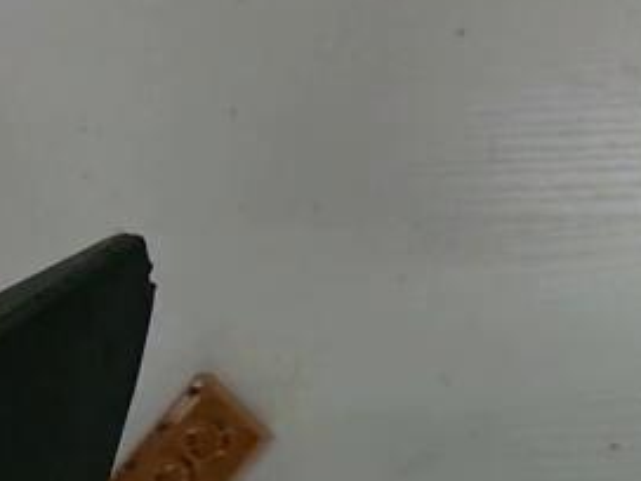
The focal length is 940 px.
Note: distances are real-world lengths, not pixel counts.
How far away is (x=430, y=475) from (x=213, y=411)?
7.5cm

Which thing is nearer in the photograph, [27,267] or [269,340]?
[269,340]

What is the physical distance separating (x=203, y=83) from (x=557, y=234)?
0.14 metres

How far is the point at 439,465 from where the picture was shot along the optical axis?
30.8 cm

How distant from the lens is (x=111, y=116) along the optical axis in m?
0.36

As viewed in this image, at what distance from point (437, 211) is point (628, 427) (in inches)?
3.68

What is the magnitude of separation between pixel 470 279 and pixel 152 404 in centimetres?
11.8

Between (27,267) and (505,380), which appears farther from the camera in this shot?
(27,267)

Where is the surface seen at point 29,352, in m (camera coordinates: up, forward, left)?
(-0.012, 0.115, 0.033)

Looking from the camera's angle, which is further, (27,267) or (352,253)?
(27,267)

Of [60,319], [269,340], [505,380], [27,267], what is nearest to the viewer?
[60,319]

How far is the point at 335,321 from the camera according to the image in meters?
0.32

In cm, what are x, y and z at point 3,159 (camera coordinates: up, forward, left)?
(3.2, 36.7, 11.8)

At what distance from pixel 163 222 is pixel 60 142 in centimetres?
5.3

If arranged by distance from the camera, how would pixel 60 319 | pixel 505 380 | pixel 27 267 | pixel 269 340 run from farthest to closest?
pixel 27 267, pixel 269 340, pixel 505 380, pixel 60 319

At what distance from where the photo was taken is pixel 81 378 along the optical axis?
13.0cm

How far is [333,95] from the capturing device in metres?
0.33

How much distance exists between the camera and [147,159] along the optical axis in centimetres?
35.0

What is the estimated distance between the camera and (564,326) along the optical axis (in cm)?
30.1

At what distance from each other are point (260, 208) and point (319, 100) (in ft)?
0.14

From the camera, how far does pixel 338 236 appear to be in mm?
326

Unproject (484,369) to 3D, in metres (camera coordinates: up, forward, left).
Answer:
(-0.042, 0.307, -0.054)

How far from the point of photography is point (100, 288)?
0.443 feet
